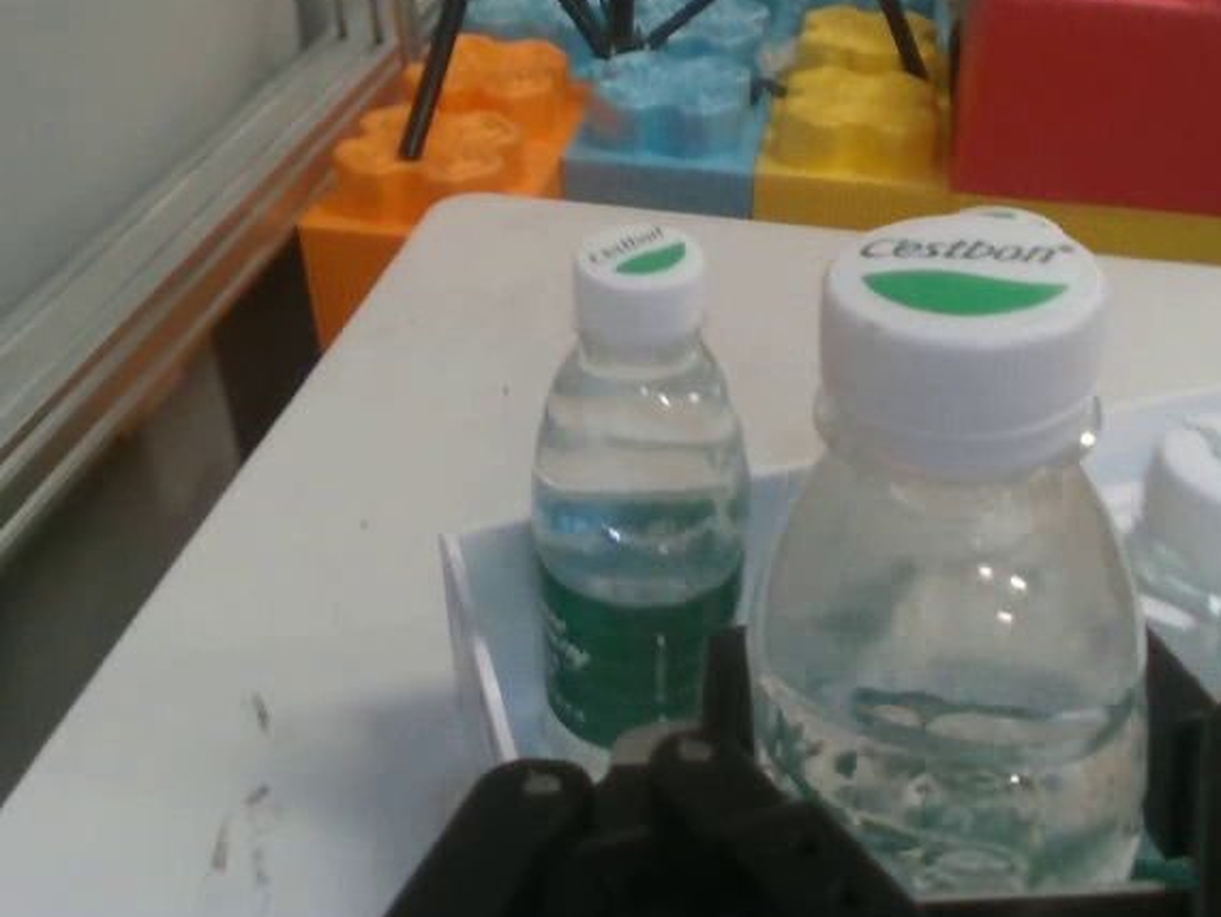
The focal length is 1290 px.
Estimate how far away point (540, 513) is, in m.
0.351
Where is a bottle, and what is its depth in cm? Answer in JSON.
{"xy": [639, 465], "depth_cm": 33.1}
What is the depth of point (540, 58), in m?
1.099
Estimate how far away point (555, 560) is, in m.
0.352
